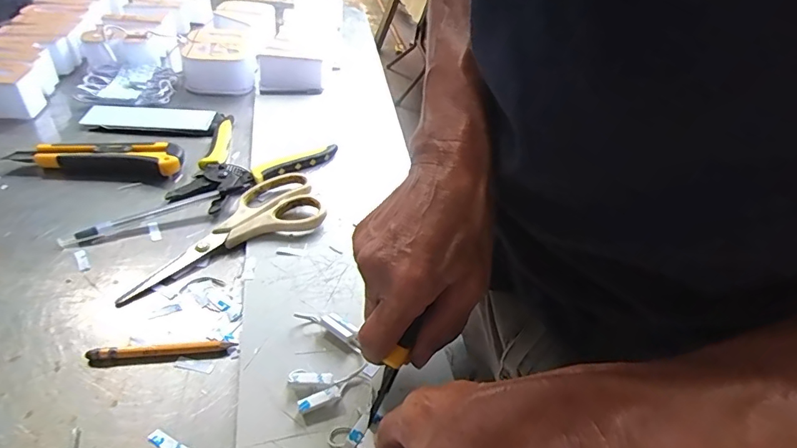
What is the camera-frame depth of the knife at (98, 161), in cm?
46.9
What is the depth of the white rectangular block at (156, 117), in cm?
55.3
